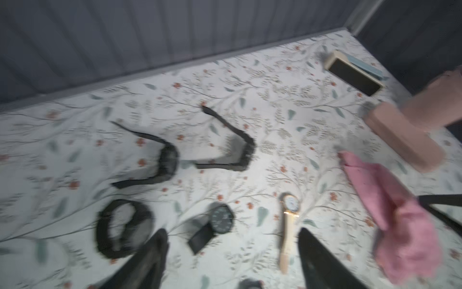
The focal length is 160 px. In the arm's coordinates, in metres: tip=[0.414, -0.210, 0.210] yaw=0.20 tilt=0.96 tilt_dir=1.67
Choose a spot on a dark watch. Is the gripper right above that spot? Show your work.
Dark watch: at (219, 225)
Where the gripper would land: (214, 235)
Error right in the picture ≈ 0.007 m
Error up in the picture ≈ 0.014 m
Picture right, in the arm's axes = (cos(yaw), sin(yaw)) = (cos(0.20), sin(0.20)) = (0.980, 0.199)
Picture up, in the arm's axes = (-sin(yaw), cos(yaw)) = (-0.199, 0.980)
Move = error right × picture right + error up × picture up = 0.007 × (0.980, 0.199) + 0.014 × (-0.199, 0.980) = (0.004, 0.015) m
Goal = tip + move = (0.414, -0.210) + (0.004, 0.015) = (0.418, -0.195) m
Length of the move = √(0.004² + 0.015²) = 0.016 m
Lined up (within 0.02 m)? 0.016 < 0.02, so yes
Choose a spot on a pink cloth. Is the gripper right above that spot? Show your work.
Pink cloth: at (408, 251)
Where the gripper would land: (214, 235)
Error right in the picture ≈ 0.311 m
Error up in the picture ≈ -0.022 m
Picture right, in the arm's axes = (cos(yaw), sin(yaw)) = (cos(0.20), sin(0.20)) = (0.980, 0.199)
Picture up, in the arm's axes = (-sin(yaw), cos(yaw)) = (-0.199, 0.980)
Move = error right × picture right + error up × picture up = 0.311 × (0.980, 0.199) + (-0.022) × (-0.199, 0.980) = (0.309, 0.040) m
Goal = tip + move = (0.414, -0.210) + (0.309, 0.040) = (0.723, -0.170) m
Length of the move = √(0.309² + 0.040²) = 0.312 m
Lined up (within 0.02 m)? 0.312 ≥ 0.02, so no
